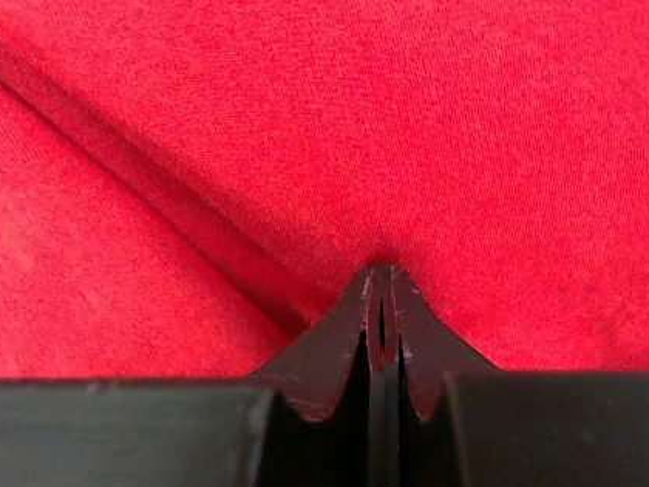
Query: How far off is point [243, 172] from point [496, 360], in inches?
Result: 3.2 inches
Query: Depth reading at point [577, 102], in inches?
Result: 4.8 inches
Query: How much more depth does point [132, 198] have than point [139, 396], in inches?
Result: 3.7 inches
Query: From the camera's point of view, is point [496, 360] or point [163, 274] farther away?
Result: Point [496, 360]
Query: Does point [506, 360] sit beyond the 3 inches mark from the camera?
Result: Yes
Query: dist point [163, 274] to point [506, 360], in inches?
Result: 3.5 inches
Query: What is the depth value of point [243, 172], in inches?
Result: 5.0 inches
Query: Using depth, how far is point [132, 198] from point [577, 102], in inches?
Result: 3.8 inches
